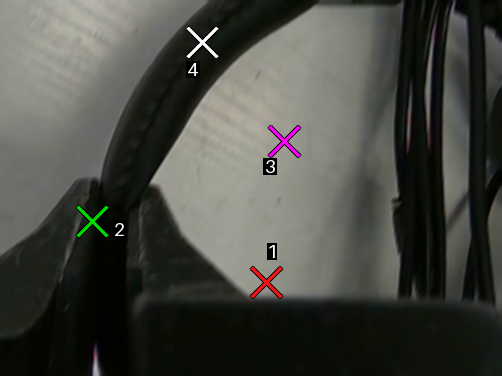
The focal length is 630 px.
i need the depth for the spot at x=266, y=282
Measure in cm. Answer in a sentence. The spot at x=266, y=282 sits 19.7 cm from the camera.
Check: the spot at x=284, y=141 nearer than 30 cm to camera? yes
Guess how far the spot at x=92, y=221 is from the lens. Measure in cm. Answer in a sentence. In this image, the depth of the spot at x=92, y=221 is roughly 12.2 cm.
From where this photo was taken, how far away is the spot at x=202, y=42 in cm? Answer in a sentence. Relative to the camera, the spot at x=202, y=42 sits at a depth of 12.6 cm.
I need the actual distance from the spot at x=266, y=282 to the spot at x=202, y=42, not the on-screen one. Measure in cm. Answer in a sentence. Measured point to point, the spot at x=266, y=282 and the spot at x=202, y=42 are 9.3 cm apart.
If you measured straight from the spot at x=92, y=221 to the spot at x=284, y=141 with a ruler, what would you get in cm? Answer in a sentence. A straight line from the spot at x=92, y=221 to the spot at x=284, y=141 would be 8.1 cm long.
